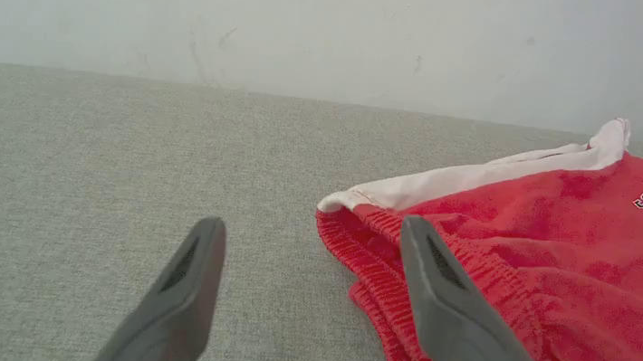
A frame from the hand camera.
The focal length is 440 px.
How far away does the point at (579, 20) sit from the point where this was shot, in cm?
Approximately 52 cm.
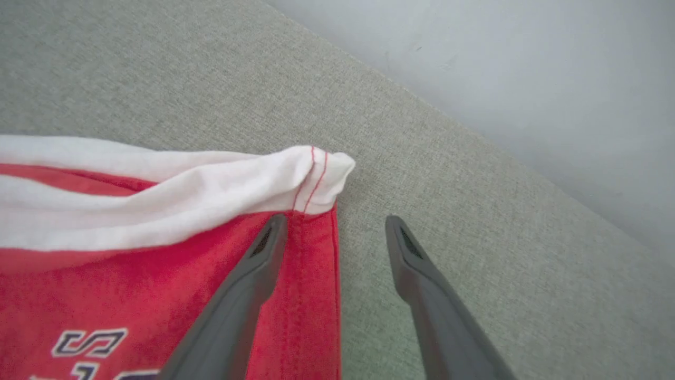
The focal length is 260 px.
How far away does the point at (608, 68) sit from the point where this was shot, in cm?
Approximately 20 cm.
